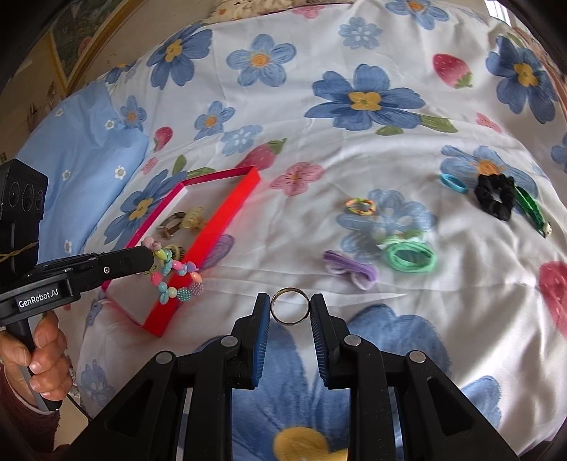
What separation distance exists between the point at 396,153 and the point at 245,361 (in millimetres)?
320

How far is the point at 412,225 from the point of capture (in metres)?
0.195

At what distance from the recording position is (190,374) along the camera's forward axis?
0.062 m

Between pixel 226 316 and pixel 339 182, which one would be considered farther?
pixel 339 182

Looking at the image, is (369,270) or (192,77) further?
(192,77)

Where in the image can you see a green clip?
(531, 211)

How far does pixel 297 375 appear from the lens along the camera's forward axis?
131 millimetres

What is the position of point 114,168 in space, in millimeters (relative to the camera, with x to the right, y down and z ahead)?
(-599, -257, 547)

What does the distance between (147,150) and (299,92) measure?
1.936 feet

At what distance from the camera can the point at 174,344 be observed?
0.178 metres

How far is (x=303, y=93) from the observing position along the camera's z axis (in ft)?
1.511

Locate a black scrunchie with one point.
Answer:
(494, 200)

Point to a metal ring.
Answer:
[290, 310]

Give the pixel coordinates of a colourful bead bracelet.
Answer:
(175, 275)

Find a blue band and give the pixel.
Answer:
(453, 183)

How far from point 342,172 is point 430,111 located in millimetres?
296

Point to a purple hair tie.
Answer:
[351,271]

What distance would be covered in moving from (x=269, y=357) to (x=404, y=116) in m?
0.469

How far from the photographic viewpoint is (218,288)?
0.215m

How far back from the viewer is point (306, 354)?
5.48 inches

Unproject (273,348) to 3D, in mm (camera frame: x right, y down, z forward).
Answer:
(-10, 78, 149)

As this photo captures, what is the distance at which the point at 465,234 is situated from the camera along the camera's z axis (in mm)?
167
